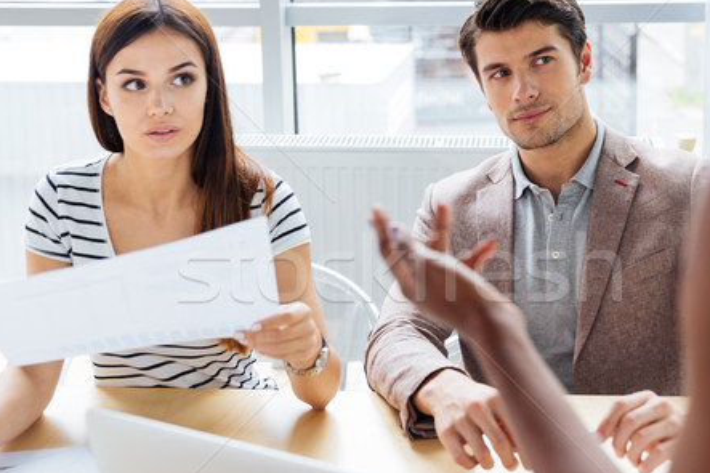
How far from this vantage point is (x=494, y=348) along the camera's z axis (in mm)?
573

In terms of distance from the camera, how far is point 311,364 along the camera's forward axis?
1413mm

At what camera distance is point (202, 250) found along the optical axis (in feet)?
3.95

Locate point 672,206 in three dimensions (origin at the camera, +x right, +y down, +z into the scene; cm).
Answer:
(53, -5, 162)

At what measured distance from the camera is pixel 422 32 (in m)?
2.82

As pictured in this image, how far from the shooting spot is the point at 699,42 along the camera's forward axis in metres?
2.69

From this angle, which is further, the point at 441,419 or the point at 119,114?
the point at 119,114

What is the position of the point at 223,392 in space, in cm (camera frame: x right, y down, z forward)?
(-19, 23, 147)

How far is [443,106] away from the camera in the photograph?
287 centimetres

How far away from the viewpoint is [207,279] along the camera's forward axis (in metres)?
1.23

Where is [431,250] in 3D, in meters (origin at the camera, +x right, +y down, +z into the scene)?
(0.05, 0.01, 0.63)

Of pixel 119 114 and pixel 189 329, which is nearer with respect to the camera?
pixel 189 329

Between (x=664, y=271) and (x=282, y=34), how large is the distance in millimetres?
1579

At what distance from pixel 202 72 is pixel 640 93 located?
1.51 m

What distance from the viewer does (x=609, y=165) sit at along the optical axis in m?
1.67

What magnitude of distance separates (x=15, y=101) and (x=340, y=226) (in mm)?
1093

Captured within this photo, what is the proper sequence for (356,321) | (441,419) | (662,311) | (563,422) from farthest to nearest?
(356,321), (662,311), (441,419), (563,422)

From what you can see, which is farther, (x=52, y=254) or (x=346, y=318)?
(x=346, y=318)

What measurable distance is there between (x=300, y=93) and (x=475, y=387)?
1.82 m

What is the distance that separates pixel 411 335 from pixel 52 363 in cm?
53

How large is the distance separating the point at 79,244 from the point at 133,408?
1.13ft

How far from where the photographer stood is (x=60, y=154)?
3025mm

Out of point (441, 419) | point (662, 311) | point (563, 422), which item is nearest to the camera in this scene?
point (563, 422)
